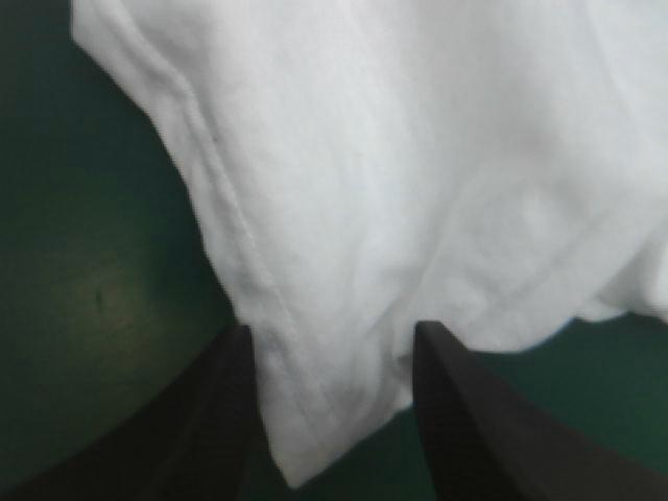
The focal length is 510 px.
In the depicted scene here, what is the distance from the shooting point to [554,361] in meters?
0.15

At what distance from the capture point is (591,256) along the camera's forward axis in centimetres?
13.8

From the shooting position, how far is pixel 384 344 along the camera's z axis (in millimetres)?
133

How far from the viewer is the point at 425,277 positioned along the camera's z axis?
0.452 feet

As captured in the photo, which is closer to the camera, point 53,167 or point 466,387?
point 466,387

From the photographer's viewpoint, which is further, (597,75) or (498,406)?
(597,75)

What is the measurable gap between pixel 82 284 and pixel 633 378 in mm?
153

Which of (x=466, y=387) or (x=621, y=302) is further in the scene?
(x=621, y=302)

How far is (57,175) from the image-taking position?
0.13 m

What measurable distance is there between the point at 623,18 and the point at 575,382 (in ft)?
0.33

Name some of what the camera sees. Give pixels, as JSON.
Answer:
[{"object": "T-shirt", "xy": [325, 418]}]

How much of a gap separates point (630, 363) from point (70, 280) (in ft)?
0.51

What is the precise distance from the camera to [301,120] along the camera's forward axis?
0.12 m

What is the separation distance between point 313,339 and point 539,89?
86 mm

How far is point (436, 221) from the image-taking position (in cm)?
13.8

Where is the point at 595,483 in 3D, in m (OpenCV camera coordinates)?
(0.031, 0.030, 0.060)

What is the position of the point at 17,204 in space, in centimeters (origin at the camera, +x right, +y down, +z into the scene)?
(-7.9, -0.5, 13.1)

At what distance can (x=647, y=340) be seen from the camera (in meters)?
0.15
